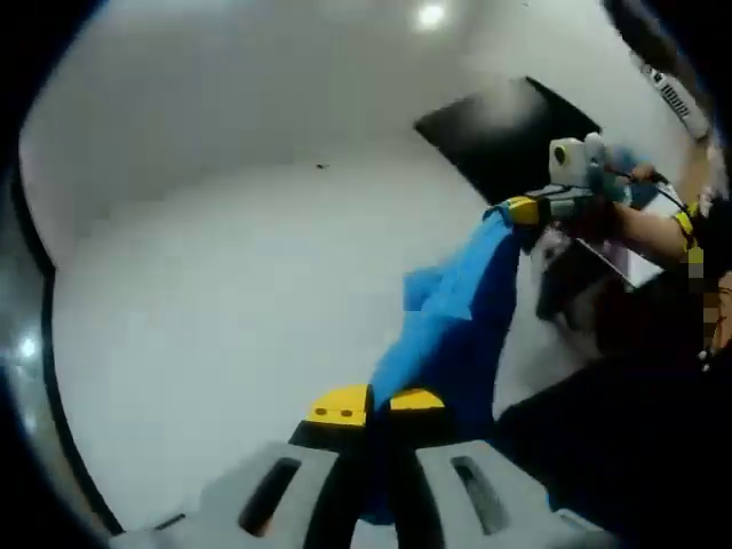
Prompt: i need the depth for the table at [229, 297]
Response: about 65.4 cm

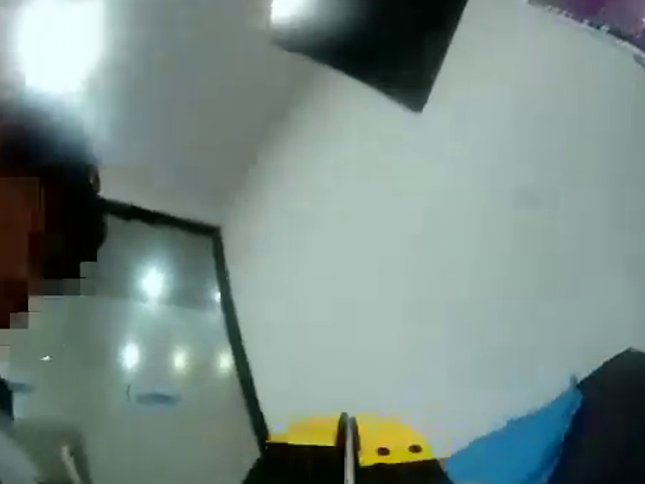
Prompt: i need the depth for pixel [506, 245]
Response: about 62.9 cm

